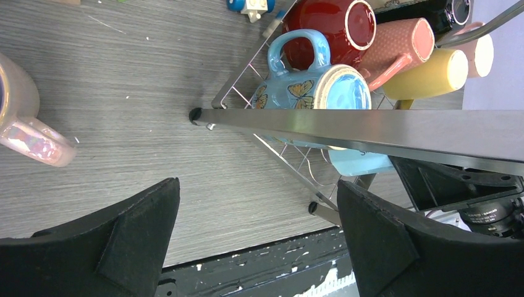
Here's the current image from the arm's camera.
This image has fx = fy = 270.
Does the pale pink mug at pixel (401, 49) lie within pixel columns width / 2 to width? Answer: Yes.
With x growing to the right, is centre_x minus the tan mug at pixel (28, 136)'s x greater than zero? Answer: Yes.
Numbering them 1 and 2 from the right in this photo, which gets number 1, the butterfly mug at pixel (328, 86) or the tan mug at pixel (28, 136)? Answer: The butterfly mug.
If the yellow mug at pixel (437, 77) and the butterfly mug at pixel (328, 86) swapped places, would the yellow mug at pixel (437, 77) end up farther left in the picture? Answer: Yes.
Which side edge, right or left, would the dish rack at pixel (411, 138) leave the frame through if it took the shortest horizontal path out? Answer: Right.
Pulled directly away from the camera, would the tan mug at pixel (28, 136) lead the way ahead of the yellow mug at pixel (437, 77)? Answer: No.
